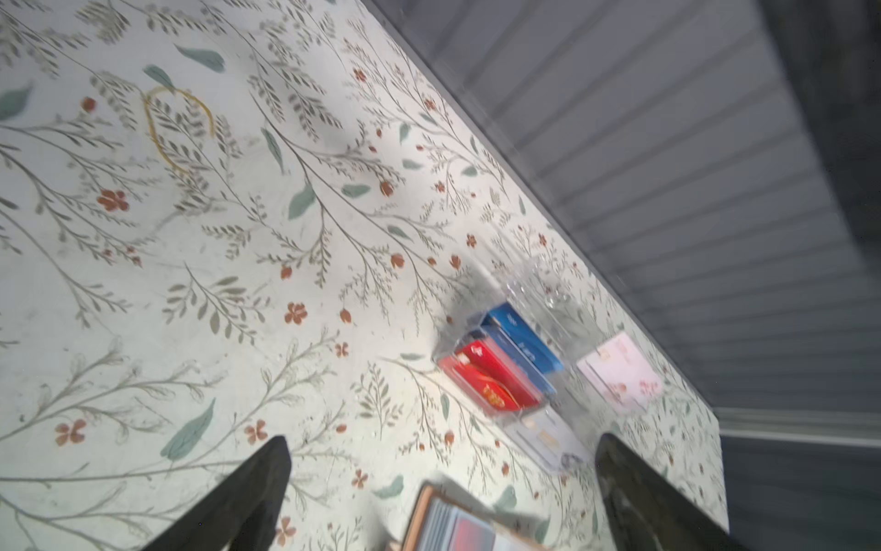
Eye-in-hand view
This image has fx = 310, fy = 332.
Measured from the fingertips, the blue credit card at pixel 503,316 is 7.8in away.
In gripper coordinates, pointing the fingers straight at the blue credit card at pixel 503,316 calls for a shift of 2.4in right and 2.8in down.
